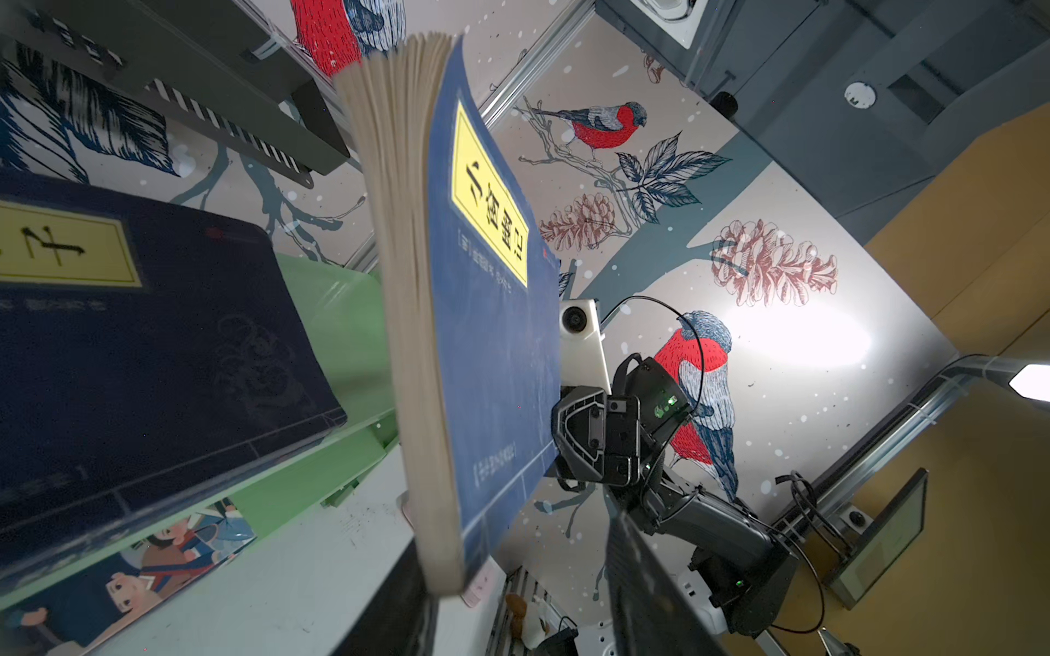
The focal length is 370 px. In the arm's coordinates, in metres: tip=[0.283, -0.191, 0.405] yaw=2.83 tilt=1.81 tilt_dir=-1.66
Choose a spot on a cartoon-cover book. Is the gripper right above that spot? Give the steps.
Cartoon-cover book: at (155, 575)
Going straight down, the gripper lands at: (507, 546)
Gap right in the image ≈ -0.089 m
Gap up in the image ≈ 0.124 m (measured in the arm's xy plane; from this camera angle, the point appears below the landing spot)
Image right, in the arm's axes = (cos(yaw), sin(yaw)) = (cos(2.83), sin(2.83)) = (-0.952, 0.307)
Image up, in the arm's axes = (-sin(yaw), cos(yaw)) = (-0.307, -0.952)
Move = gap right * image right + gap up * image up = -0.089 * (-0.952, 0.307) + 0.124 * (-0.307, -0.952) = (0.047, -0.145) m
Target = tip + move = (0.283, -0.191) + (0.047, -0.145) = (0.330, -0.336) m
Distance to move = sqrt(0.047^2 + (-0.145)^2) = 0.152 m
Lined up (within 0.02 m)? 0.152 >= 0.02, so no
